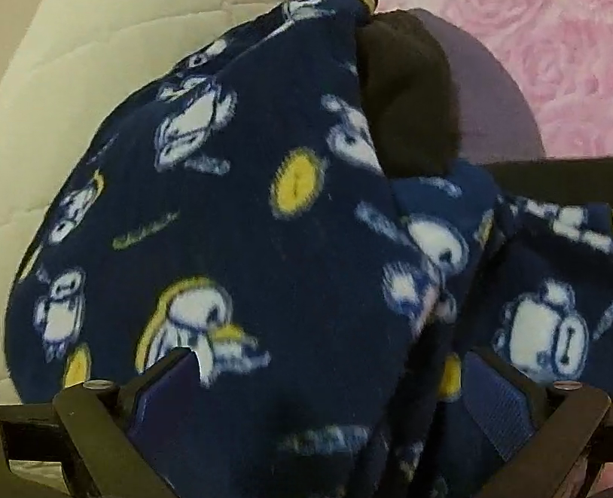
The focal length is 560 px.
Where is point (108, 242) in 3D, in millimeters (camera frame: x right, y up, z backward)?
(-111, 3, -304)

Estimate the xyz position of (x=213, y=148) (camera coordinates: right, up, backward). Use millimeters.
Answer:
(-48, 52, -284)

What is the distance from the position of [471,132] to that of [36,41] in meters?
0.539

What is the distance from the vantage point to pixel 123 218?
0.996 ft

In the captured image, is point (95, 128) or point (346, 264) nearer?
point (346, 264)

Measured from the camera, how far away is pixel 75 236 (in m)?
0.330

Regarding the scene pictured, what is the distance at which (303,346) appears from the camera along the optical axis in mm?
231

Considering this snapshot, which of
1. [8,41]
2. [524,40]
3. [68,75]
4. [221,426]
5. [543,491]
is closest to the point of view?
[543,491]

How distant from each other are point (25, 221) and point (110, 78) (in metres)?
0.191

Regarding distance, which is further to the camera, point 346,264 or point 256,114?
point 256,114

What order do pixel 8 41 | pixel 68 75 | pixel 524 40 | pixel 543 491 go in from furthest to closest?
pixel 8 41 → pixel 68 75 → pixel 524 40 → pixel 543 491

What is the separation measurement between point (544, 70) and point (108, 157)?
0.354 meters

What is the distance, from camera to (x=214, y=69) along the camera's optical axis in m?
0.339

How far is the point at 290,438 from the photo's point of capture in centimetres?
22.1

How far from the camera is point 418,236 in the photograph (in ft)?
0.878

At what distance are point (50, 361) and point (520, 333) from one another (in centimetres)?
26.8

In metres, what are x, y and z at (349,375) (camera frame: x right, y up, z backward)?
(0.017, -0.051, -0.224)

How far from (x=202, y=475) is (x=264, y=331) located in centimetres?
7.1

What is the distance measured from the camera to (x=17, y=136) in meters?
0.587

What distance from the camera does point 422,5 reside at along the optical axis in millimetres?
552

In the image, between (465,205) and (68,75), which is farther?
(68,75)

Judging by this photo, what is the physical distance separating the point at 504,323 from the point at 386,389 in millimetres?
106

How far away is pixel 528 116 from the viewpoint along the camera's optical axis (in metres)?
0.413
